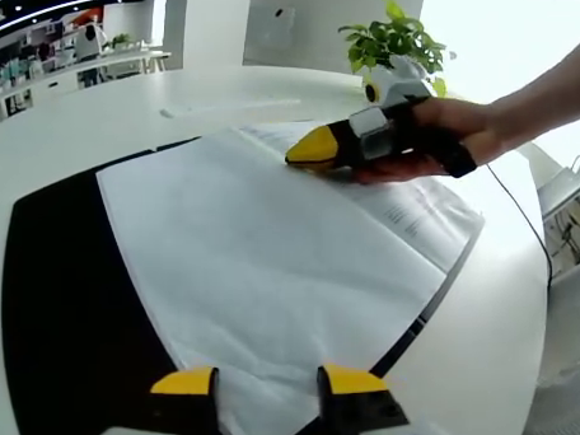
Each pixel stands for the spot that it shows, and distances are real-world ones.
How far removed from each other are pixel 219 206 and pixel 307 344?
13.1 cm

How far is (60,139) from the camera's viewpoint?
308 mm

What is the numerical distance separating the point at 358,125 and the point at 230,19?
2963 millimetres

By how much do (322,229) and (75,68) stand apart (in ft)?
8.593

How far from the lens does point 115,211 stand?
194 millimetres

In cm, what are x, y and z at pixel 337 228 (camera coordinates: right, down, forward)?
(3.8, 0.8, 21.0)

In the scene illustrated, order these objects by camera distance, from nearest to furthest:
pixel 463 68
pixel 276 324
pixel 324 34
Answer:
pixel 276 324
pixel 463 68
pixel 324 34

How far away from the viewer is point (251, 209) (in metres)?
0.216

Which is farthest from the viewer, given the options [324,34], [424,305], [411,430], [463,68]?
[324,34]

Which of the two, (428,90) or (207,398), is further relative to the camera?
(428,90)

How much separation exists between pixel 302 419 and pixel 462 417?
0.107 m

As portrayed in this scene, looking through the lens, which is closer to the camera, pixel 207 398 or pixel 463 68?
pixel 207 398

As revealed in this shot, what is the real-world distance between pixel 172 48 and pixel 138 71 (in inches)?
51.96

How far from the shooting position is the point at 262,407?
0.338 feet

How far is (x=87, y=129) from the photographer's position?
0.340 metres

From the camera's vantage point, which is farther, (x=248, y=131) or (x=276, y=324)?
(x=248, y=131)

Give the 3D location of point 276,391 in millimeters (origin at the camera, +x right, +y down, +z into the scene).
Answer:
(-5, 84, 111)

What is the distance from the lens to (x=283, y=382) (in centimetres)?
11.5

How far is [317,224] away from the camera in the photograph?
0.211 m

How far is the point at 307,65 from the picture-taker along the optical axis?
108.19 inches

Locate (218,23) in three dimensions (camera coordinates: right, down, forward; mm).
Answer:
(-686, -2064, 2202)

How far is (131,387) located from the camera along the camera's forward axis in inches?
3.77

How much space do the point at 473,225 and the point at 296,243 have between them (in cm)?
21.7
